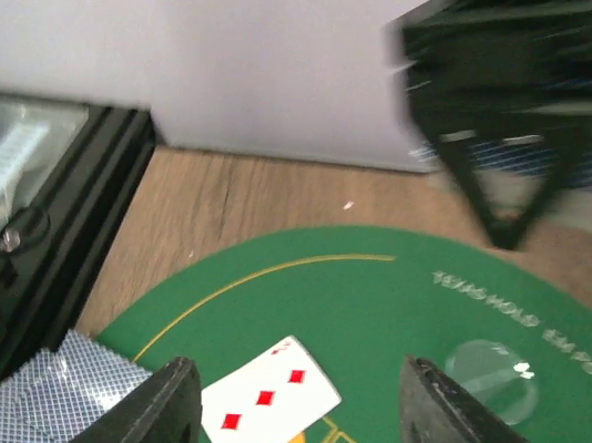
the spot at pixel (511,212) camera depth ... 17cm
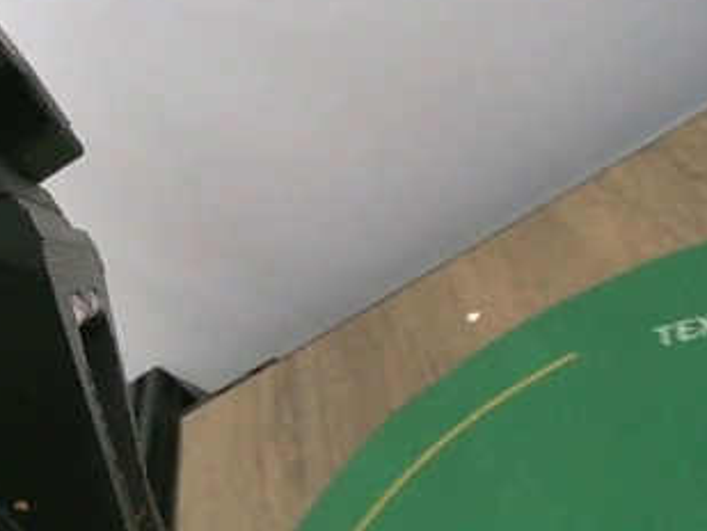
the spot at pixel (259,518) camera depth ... 47cm
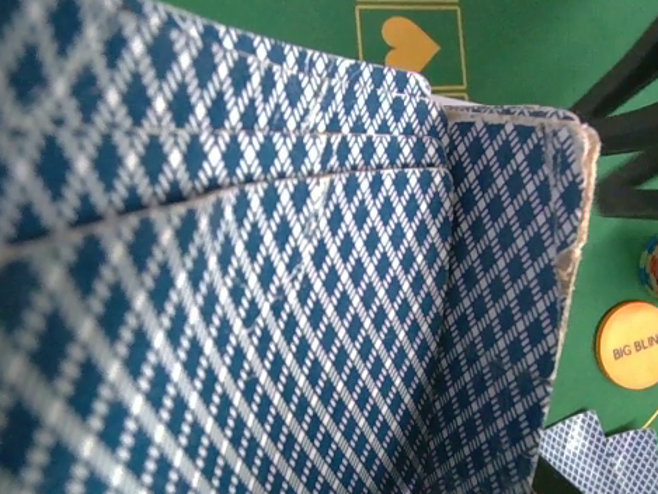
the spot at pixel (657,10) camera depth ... 30cm
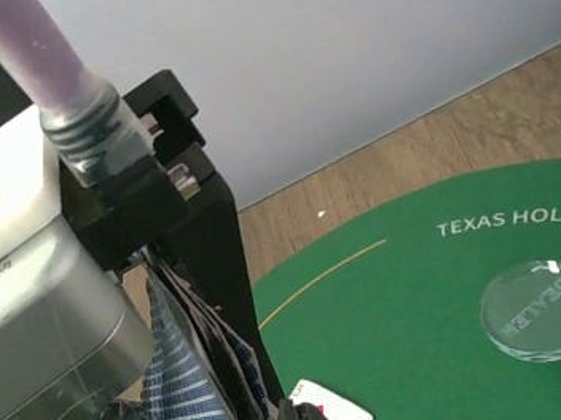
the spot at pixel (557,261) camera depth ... 38cm
